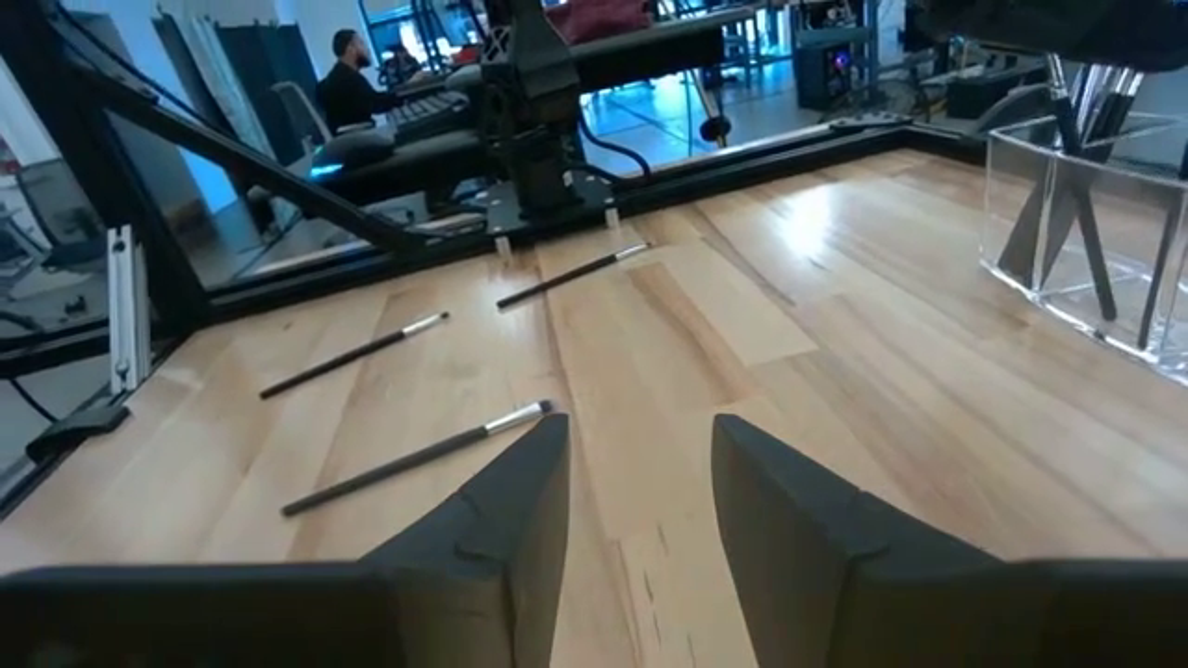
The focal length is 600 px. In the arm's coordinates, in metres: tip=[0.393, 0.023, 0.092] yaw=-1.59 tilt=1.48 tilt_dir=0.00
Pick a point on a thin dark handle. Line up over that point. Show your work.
Thin dark handle: pixel (464, 438)
Going straight down, the gripper lands: below the image
Offset right in the image ≈ -0.098 m
Offset up in the image ≈ 0.168 m
Image right, in the arm's axes = (cos(yaw), sin(yaw)) = (cos(-1.59), sin(-1.59)) = (-0.019, -1.000)
Image up, in the arm's axes = (-sin(yaw), cos(yaw)) = (1.000, -0.019)
Move = offset right * image right + offset up * image up = -0.098 * (-0.019, -1.000) + 0.168 * (1.000, -0.019) = (0.170, 0.095) m
New position = tip + move = (0.393, 0.023) + (0.170, 0.095) = (0.563, 0.118) m
Distance to move = sqrt(0.170^2 + 0.095^2) = 0.195 m
Lined up before moving (within 0.02 m)? 0.195 >= 0.02, so no
